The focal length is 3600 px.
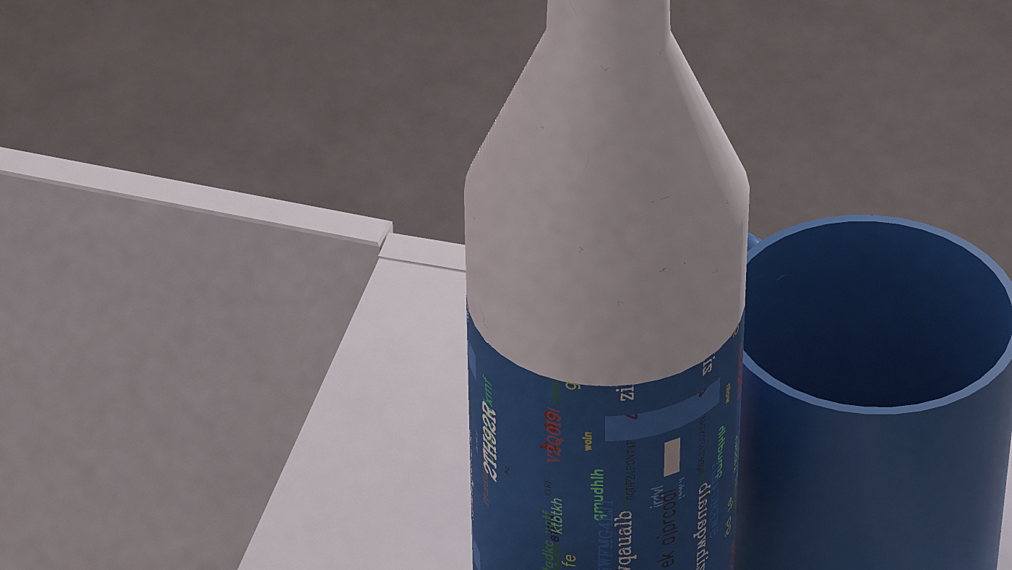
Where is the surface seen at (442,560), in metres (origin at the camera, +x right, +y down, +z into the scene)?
(-0.020, 0.085, 1.116)

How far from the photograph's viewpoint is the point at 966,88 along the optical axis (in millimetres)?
3012

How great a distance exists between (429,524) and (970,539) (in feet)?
0.566

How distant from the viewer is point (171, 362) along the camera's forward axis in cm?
129.9

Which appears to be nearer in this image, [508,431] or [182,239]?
[508,431]

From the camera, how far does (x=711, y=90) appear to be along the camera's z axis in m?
3.014

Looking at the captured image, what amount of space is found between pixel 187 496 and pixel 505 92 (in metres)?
1.694

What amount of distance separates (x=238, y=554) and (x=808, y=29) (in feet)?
5.870

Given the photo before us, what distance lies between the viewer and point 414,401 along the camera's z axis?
1.171 metres

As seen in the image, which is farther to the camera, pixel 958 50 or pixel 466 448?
pixel 958 50

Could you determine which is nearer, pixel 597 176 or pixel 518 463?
pixel 597 176

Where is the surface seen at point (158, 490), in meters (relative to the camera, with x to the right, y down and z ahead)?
(-0.130, 0.077, 1.345)

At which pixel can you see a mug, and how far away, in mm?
(873,349), 1116 mm

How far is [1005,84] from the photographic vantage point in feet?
9.893

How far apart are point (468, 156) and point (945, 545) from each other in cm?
190.6

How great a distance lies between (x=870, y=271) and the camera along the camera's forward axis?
3.596 ft

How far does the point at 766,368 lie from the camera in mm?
1109

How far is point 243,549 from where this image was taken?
135.2cm
